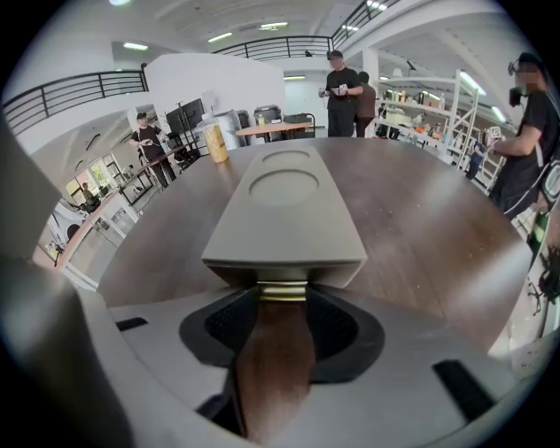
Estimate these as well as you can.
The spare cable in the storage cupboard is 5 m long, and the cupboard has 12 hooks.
Does point (316, 233) appear deeper in the image than point (188, 239)? Reply YES or NO.
NO

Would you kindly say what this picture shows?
It shows a wide-angle view of a gripper at a pale grey, box-like object on a dark round-edged table, with people working in a bright room behind it.

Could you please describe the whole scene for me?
A gripper is at the edge of a dark brown table, with a pale grey, box-like object with round recesses on top between its jaws. Several people in dark clothing stand around a bright, white-walled workspace. There are shelves, other tables and a railed upper level in the background.

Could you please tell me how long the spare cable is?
It is 5 m long.

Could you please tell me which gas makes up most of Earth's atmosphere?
Nitrogen.

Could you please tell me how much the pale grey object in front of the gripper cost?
I'm sorry, but the photo can't tell me its price.

